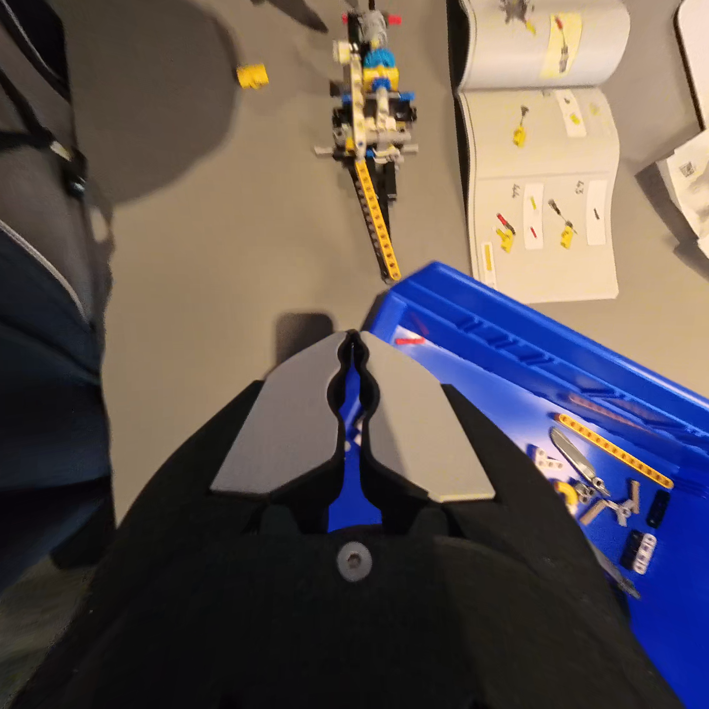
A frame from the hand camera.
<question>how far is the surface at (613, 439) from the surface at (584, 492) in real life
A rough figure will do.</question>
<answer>Approx. 0.05 m.</answer>
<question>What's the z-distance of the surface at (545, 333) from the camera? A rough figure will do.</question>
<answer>Approx. 0.16 m.</answer>
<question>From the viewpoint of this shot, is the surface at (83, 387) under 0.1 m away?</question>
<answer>No.</answer>
